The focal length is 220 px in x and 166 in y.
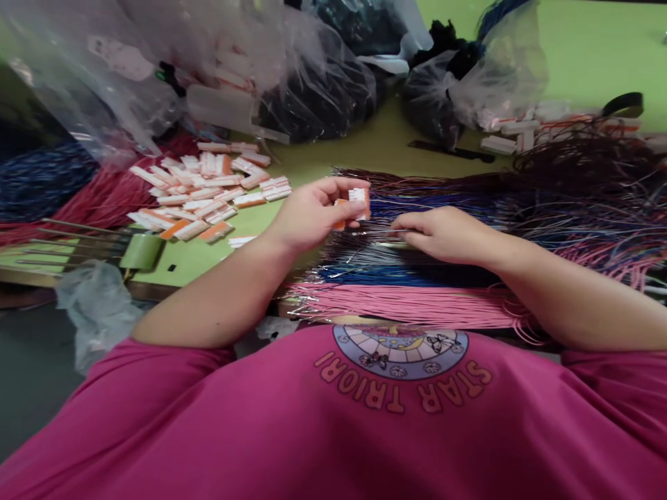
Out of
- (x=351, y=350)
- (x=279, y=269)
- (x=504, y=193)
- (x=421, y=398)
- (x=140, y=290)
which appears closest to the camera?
(x=421, y=398)

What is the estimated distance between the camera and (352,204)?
0.230 m

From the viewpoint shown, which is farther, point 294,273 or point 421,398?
point 294,273

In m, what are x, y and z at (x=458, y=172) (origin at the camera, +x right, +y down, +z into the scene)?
(0.212, -0.174, 0.342)

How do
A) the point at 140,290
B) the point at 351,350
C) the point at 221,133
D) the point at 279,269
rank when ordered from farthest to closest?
the point at 221,133, the point at 140,290, the point at 279,269, the point at 351,350

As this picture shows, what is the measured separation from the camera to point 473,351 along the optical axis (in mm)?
174

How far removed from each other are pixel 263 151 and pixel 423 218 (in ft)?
1.089

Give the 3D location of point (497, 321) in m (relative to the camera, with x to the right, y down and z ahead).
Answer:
(0.214, 0.124, 0.251)

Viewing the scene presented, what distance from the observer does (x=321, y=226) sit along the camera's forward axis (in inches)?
8.92

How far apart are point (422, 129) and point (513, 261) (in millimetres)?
334

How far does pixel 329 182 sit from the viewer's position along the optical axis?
236mm

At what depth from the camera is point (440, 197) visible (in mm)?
317

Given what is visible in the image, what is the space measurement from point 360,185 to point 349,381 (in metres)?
0.241

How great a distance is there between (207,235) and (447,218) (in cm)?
33.2

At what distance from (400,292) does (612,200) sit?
0.279 metres

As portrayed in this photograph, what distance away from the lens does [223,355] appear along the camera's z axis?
275 millimetres

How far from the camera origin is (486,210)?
0.968ft

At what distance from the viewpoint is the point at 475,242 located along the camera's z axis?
0.187 meters

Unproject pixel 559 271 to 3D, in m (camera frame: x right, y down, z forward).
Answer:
(0.203, 0.025, 0.165)

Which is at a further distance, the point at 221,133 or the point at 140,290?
the point at 221,133

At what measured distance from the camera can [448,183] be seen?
0.314 metres

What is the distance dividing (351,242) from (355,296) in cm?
10.0

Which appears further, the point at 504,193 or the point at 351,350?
the point at 504,193
